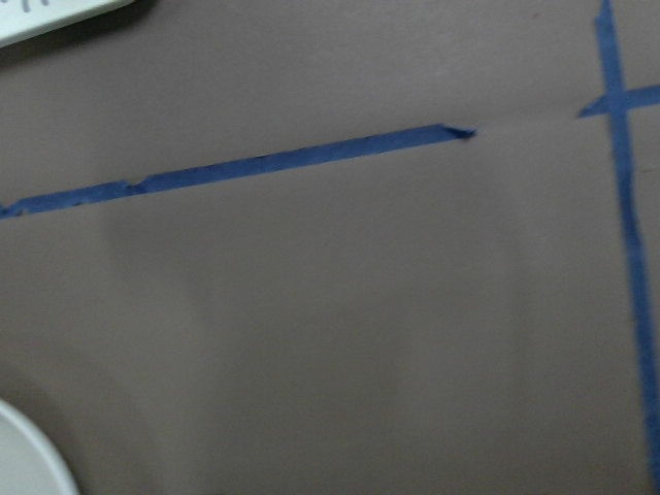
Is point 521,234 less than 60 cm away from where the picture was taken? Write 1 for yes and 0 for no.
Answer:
1
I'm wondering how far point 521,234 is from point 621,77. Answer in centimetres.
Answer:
9.6 cm
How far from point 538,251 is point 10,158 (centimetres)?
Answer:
30.1 cm
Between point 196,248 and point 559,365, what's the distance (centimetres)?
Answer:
20.6 cm
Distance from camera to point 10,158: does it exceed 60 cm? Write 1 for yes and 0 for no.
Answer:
0
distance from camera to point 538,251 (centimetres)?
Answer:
25.1 cm
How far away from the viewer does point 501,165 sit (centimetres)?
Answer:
25.2 cm
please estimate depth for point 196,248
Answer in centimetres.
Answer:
26.7 cm
